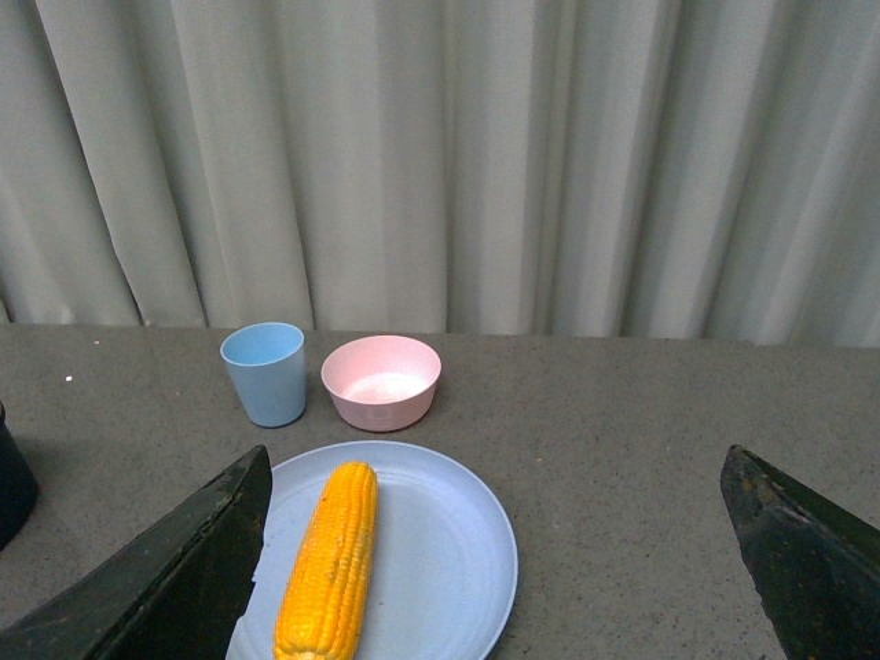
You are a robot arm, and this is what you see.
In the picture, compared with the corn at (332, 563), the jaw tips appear higher.
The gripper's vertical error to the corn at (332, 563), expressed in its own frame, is 23.0 centimetres down.
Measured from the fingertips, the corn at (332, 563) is 28.7 centimetres away.
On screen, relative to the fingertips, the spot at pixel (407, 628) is lower.
